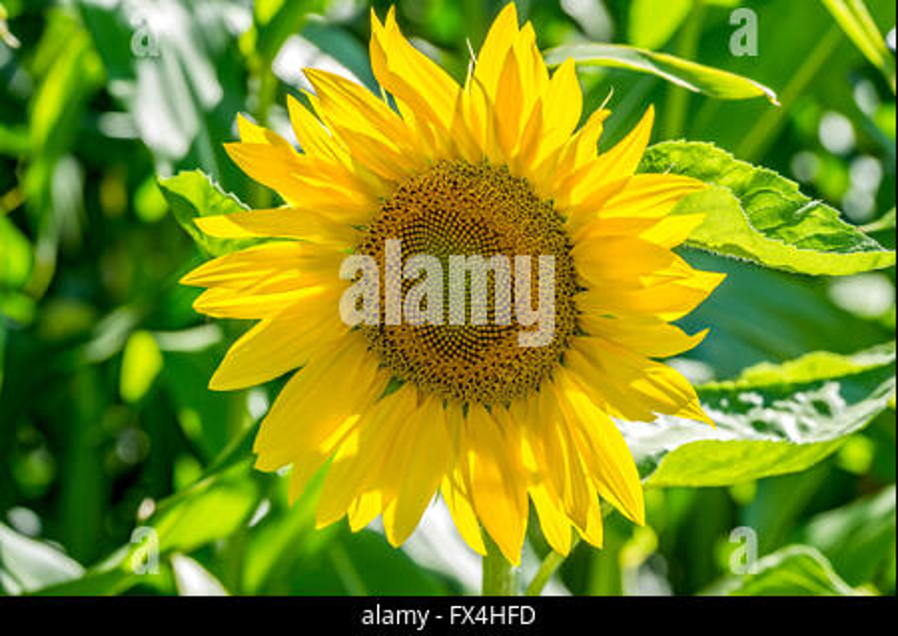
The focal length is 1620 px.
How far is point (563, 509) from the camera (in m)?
0.537
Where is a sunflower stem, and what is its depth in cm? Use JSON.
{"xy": [497, 573], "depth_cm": 56.7}
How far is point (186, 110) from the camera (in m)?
0.641
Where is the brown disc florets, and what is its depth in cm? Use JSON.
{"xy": [485, 234], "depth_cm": 53.5}
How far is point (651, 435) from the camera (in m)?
0.567
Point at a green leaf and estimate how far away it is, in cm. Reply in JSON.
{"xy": [663, 70], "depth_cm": 54.5}
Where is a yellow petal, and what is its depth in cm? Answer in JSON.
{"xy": [284, 226], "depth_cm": 53.6}
